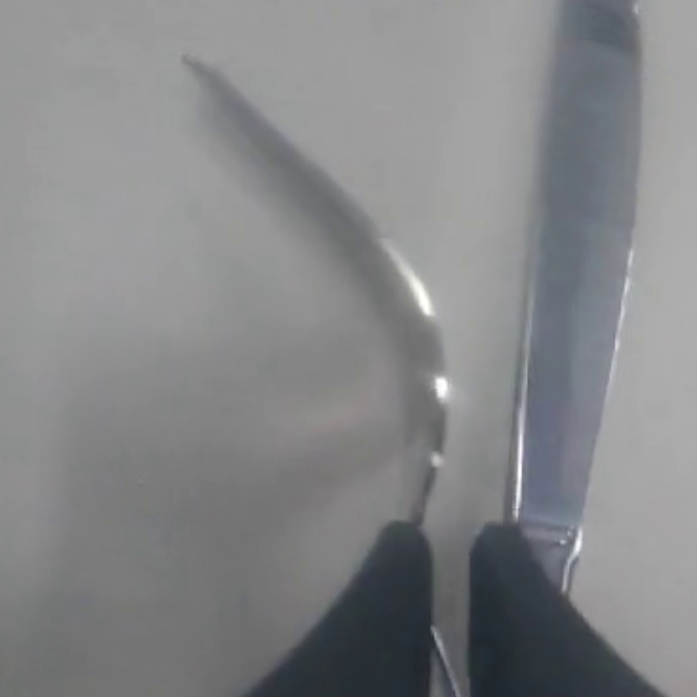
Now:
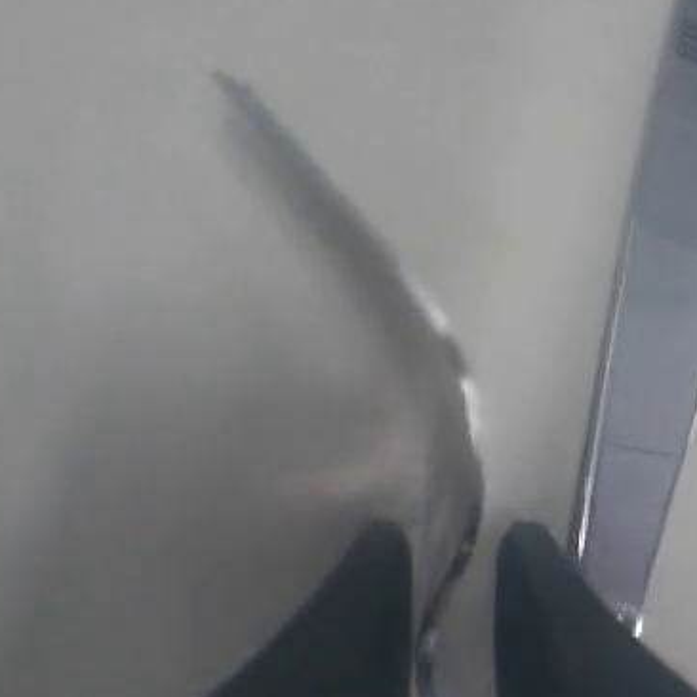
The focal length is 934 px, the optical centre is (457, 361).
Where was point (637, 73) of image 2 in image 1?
[522, 66]
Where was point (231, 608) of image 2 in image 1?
[191, 562]
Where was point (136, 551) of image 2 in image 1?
[101, 516]
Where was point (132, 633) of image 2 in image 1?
[104, 589]
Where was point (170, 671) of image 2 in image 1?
[141, 621]
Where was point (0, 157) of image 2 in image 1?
out of view
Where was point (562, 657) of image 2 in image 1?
on the gripper
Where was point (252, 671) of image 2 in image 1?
on the gripper
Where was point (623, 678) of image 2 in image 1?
on the gripper
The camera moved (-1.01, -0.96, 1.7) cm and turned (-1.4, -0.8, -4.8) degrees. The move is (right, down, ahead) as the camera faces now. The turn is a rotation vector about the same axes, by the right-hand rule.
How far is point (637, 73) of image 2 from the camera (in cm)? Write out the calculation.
Same point in image 1: (522, 66)
Lens distortion: small
Without the rotation = (522, 66) rotated by (1.4, 0.8, 4.8) degrees = (561, 47)
Parallax in x = 561 − 637 = -76 px
Pixels from centre = 561 − 457 = 104 px
Depth = (focal length × move right − pixels from centre × move ahead) / parallax = (934 × (-1.01) − 104 × 1.7) / (-76) = (-943.34 − 176.8) / (-76) = -1120.14 / (-76) = 14.7 cm
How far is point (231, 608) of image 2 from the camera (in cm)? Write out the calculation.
Same point in image 1: (191, 562)
Lens distortion: small
Without the rotation = (191, 562) rotated by (1.4, 0.8, 4.8) degrees = (191, 515)
Parallax in y = 515 − 608 = -93 px
Pixels from centre = 515 − 361 = 154 px
Depth = (focal length × move down − pixels from centre × move ahead) / parallax = (934 × (-0.96) − 154 × 1.7) / (-93) = (-896.64 − 261.8) / (-93) = -1158.44 / (-93) = 12.5 cm
